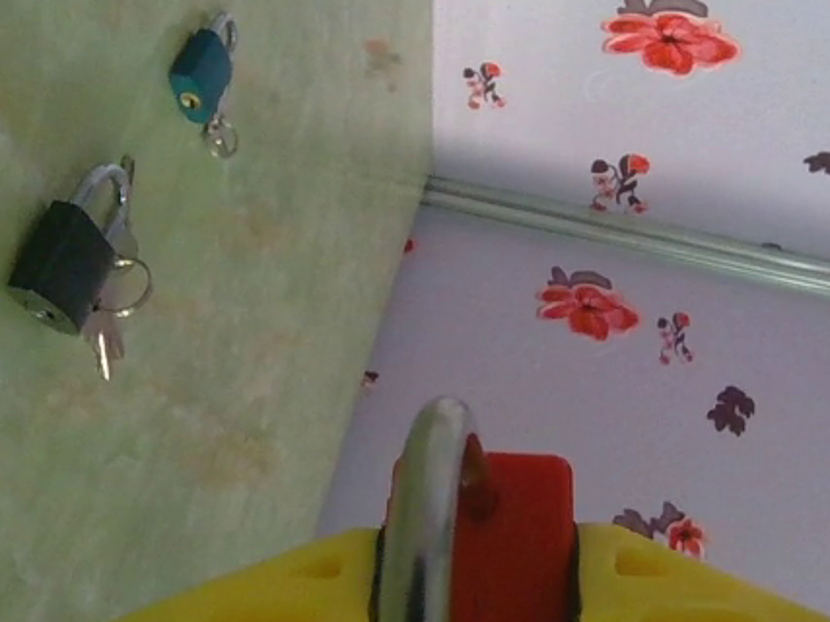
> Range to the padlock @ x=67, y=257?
It's 211 mm away.
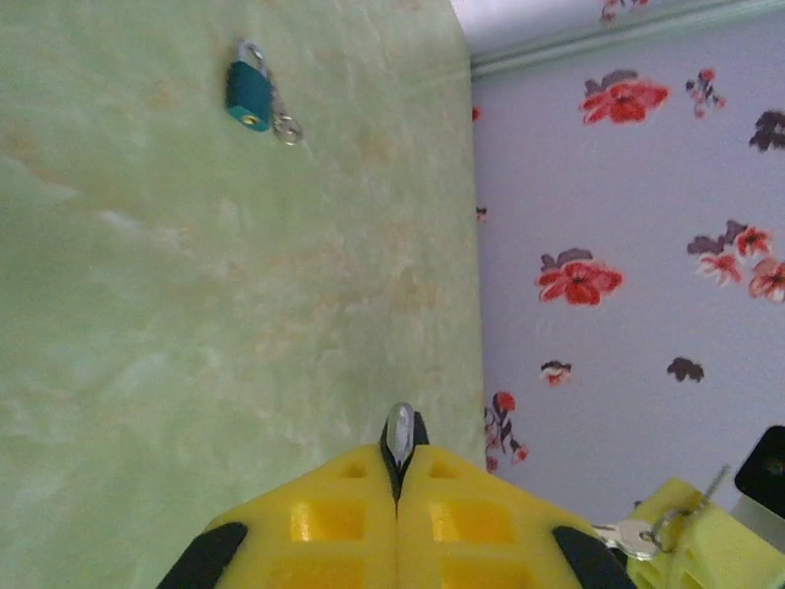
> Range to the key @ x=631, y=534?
It's 192 mm away.
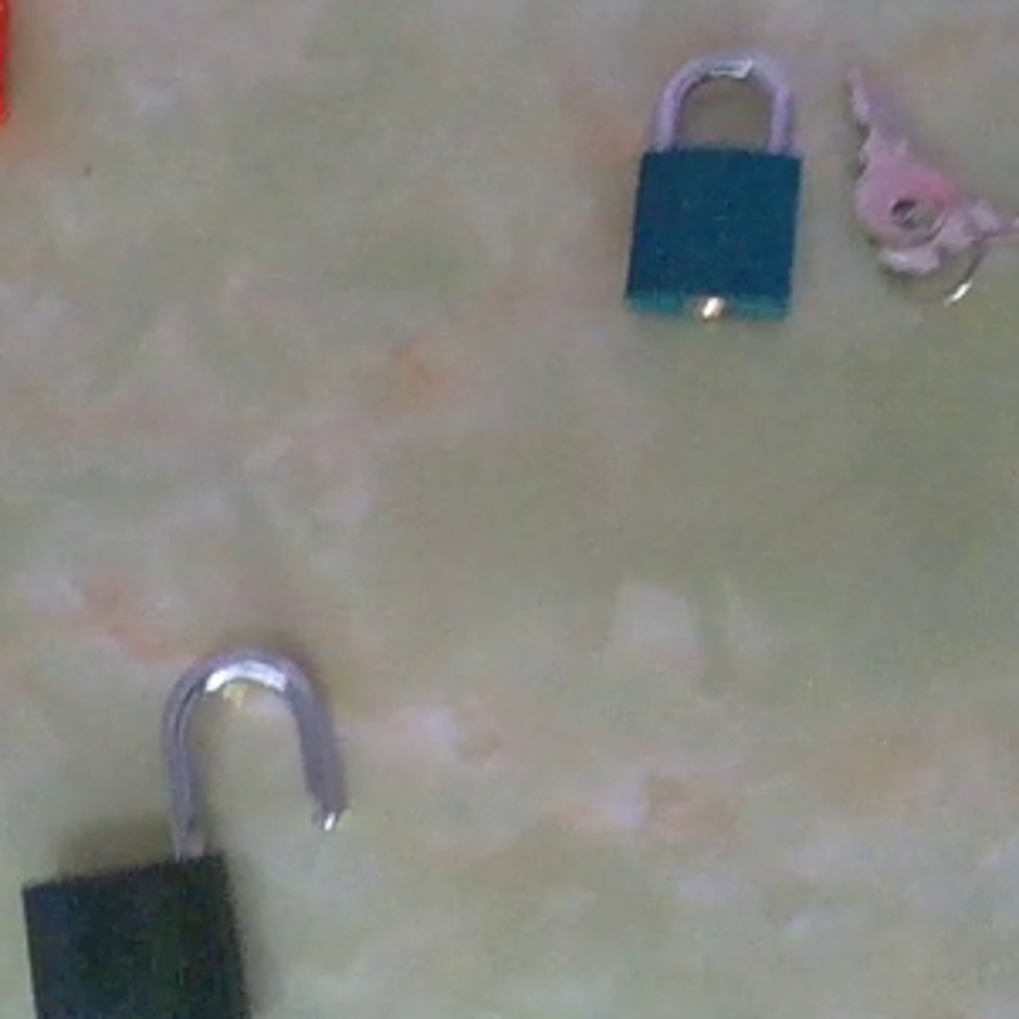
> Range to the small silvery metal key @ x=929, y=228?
It's 200 mm away.
